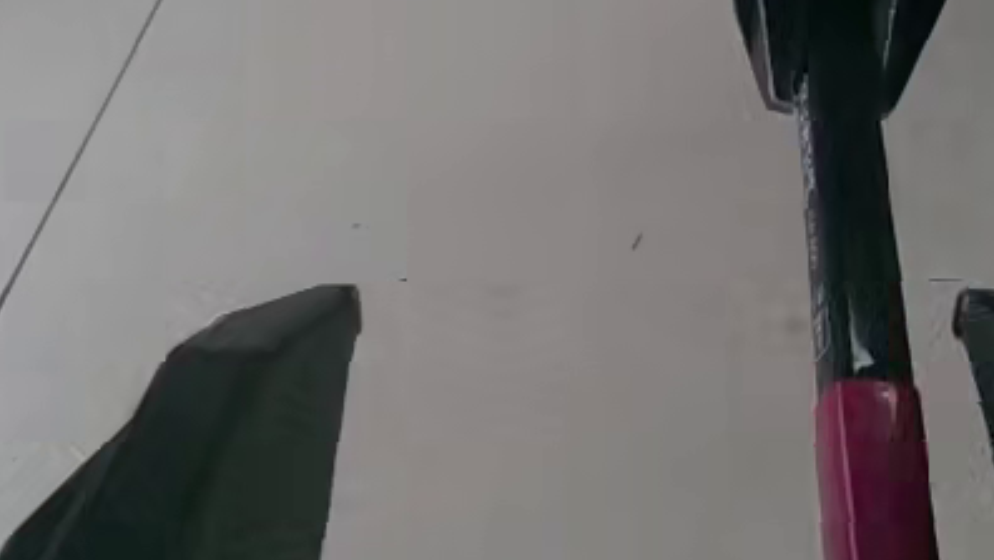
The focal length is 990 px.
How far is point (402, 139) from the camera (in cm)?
27.9
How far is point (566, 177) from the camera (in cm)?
25.3
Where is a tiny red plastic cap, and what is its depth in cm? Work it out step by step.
Pixel: (879, 551)
Edge pixels: (823, 555), (933, 545)
Apparent size = sqrt((933 - 823)^2 + (555 - 545)^2) = 110 px
True size: about 1.1 cm
Distance from the camera = focal length * true size / apparent size = 990 * 1.1 / 110 = 9.9 cm
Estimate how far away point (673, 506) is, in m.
0.185
